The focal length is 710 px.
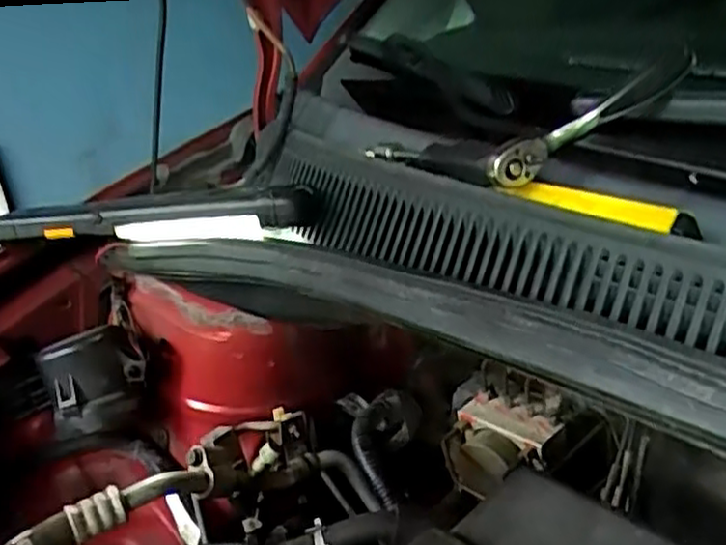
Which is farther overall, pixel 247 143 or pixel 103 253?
pixel 247 143

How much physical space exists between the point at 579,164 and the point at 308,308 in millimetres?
217

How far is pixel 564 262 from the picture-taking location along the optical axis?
390 mm

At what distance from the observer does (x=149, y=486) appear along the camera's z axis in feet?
1.59

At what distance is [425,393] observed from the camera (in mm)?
760

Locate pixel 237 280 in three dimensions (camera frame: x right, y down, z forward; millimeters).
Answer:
(-93, 6, 530)

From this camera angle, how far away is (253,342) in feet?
1.94

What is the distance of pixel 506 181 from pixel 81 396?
1.309 feet

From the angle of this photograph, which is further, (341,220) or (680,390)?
(341,220)

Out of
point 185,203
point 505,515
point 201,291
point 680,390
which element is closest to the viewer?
point 680,390

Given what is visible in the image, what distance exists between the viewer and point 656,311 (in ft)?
1.15

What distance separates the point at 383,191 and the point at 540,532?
0.812 feet

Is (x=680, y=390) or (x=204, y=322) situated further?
(x=204, y=322)

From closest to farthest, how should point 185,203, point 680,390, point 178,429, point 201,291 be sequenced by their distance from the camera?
point 680,390 → point 185,203 → point 201,291 → point 178,429

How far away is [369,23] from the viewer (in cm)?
72.1

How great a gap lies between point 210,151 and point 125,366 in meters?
0.22

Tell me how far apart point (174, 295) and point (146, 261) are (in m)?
0.05

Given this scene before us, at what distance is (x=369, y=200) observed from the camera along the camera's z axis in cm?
50.5

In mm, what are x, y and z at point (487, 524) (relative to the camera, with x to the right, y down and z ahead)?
(62, 125, 355)

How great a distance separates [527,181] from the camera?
1.380 ft

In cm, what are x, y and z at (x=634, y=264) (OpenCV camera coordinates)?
(13.7, -0.4, 35.9)

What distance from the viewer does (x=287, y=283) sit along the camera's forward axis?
0.49 metres

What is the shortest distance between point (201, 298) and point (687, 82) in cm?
38.7
